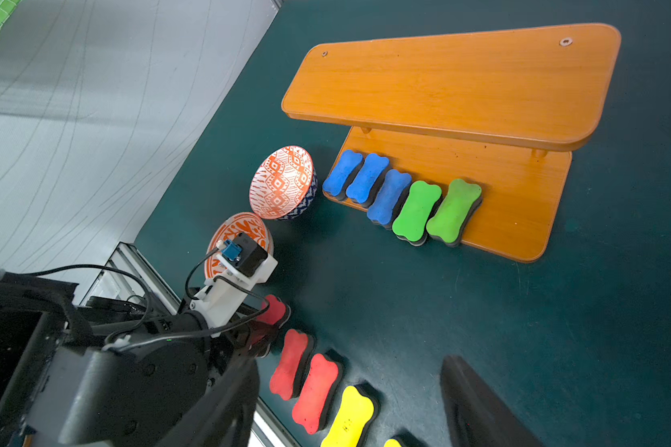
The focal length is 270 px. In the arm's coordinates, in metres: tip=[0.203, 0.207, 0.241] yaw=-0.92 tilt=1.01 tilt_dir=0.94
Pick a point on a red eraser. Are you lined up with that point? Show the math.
Red eraser: pixel (311, 409)
Going straight down, the gripper lands at: (435, 379)
Gap right in the image ≈ -0.137 m
Gap up in the image ≈ -0.030 m
Image right, in the arm's axes = (cos(yaw), sin(yaw)) = (cos(-0.92), sin(-0.92)) = (0.606, -0.796)
Image up, in the arm's axes = (-sin(yaw), cos(yaw)) = (0.796, 0.606)
Move = gap right · image right + gap up · image up = -0.137 · (0.606, -0.796) + (-0.030) · (0.796, 0.606) = (-0.107, 0.091) m
Target = tip + move = (0.203, 0.207) + (-0.107, 0.091) = (0.096, 0.298) m
Length of the move = √((-0.107)² + 0.091²) = 0.140 m
Lined up (within 0.02 m)? 0.140 ≥ 0.02, so no
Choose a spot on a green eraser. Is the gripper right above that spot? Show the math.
Green eraser: pixel (445, 226)
Going straight down, the gripper lands at: (435, 379)
Gap right in the image ≈ 0.037 m
Gap up in the image ≈ 0.144 m
Image right, in the arm's axes = (cos(yaw), sin(yaw)) = (cos(-0.92), sin(-0.92)) = (0.606, -0.796)
Image up, in the arm's axes = (-sin(yaw), cos(yaw)) = (0.796, 0.606)
Move = gap right · image right + gap up · image up = 0.037 · (0.606, -0.796) + 0.144 · (0.796, 0.606) = (0.137, 0.058) m
Target = tip + move = (0.203, 0.207) + (0.137, 0.058) = (0.340, 0.265) m
Length of the move = √(0.137² + 0.058²) = 0.149 m
Lined up (within 0.02 m)? 0.149 ≥ 0.02, so no
